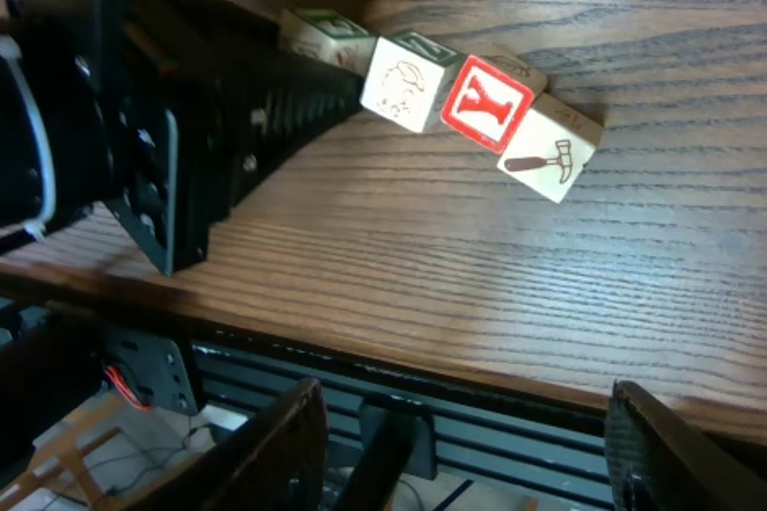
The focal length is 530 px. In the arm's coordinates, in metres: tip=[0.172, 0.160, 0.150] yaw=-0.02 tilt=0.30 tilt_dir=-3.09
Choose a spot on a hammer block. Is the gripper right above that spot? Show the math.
Hammer block: pixel (557, 137)
Spot straight below the gripper: (563, 165)
Error right in the picture: about -0.004 m
Error up in the picture: about 0.011 m
Picture right, in the arm's axes = (cos(yaw), sin(yaw)) = (cos(-0.02), sin(-0.02)) = (1.000, -0.020)
Picture up, in the arm's axes = (-sin(yaw), cos(yaw)) = (0.020, 1.000)
Move = error right * picture right + error up * picture up = -0.004 * (1.000, -0.020) + 0.011 * (0.020, 1.000) = (-0.004, 0.011) m
New position = tip + move = (0.172, 0.160) + (-0.004, 0.011) = (0.168, 0.171) m
Length of the move = sqrt((-0.004)^2 + 0.011^2) = 0.012 m
Lined up (within 0.02 m)? 0.012 < 0.02, so yes
